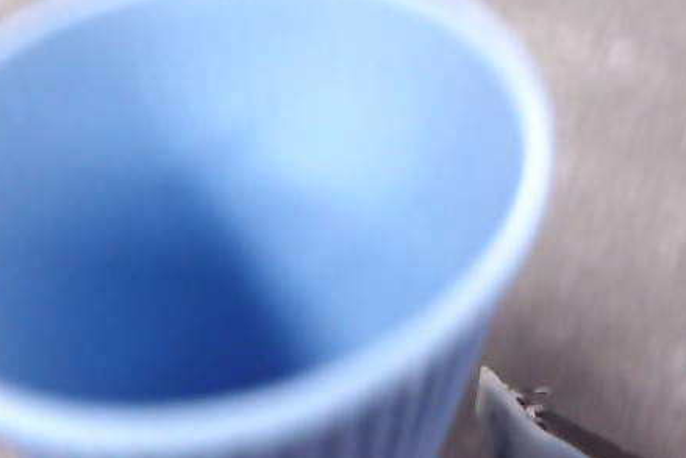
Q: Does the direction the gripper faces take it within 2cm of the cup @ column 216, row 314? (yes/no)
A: yes
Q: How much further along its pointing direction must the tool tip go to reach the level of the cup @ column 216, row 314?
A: The cup @ column 216, row 314 is 2.5cm ahead.
